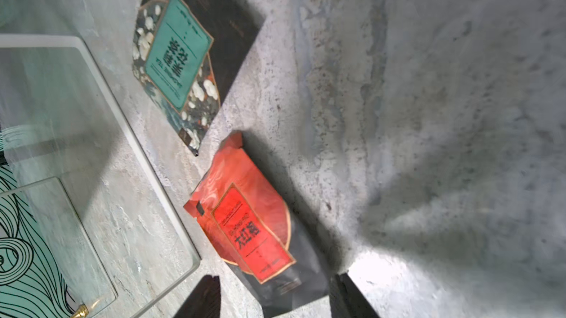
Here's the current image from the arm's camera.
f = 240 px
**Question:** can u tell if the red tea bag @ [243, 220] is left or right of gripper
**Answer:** left

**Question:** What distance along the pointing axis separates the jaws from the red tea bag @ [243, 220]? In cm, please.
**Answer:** 3.5

